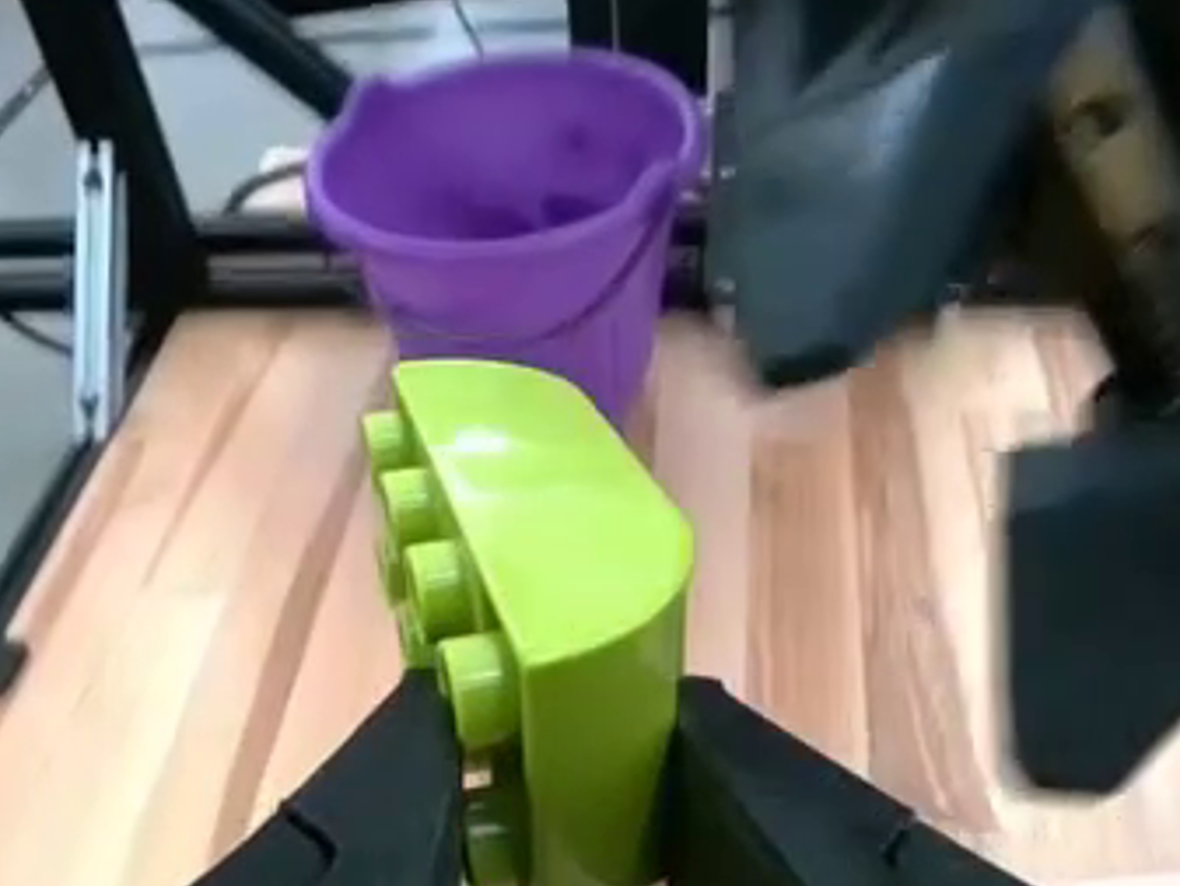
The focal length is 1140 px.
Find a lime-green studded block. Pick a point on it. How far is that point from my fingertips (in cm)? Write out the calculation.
Where the fingertips would meet: pixel (567, 719), depth ≈ 10.9 cm
Lime-green studded block: pixel (537, 551), depth ≈ 9.6 cm
Ahead = object depth - fingertip depth = 9.6 - 10.9 = -1.3 cm
Right of the fingertips ≈ -0.4 cm
Down from the fingertips ≈ -1.6 cm
Straight-line distance = sqrt(ahead^2 + right^2 + down^2) = sqrt((-1.3)^2 + (-0.4)^2 + (-1.6)^2) = 2.1 cm
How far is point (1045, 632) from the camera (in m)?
0.139
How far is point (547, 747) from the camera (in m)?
0.089
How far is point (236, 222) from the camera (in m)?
0.680
